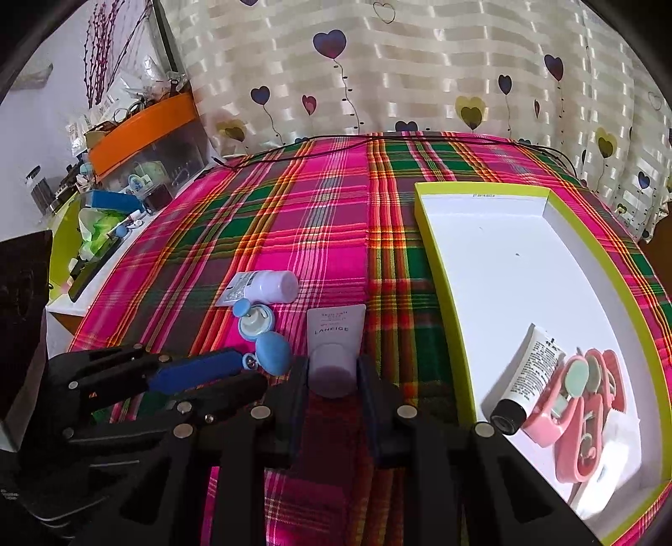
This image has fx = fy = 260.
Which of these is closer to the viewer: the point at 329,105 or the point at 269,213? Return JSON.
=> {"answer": "point at 269,213"}
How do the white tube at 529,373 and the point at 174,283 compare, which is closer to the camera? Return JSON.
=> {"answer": "white tube at 529,373"}
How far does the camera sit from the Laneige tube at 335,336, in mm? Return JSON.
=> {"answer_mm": 129}
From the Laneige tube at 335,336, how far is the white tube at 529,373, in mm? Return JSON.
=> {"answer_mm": 105}
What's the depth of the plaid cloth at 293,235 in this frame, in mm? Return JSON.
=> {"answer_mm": 238}
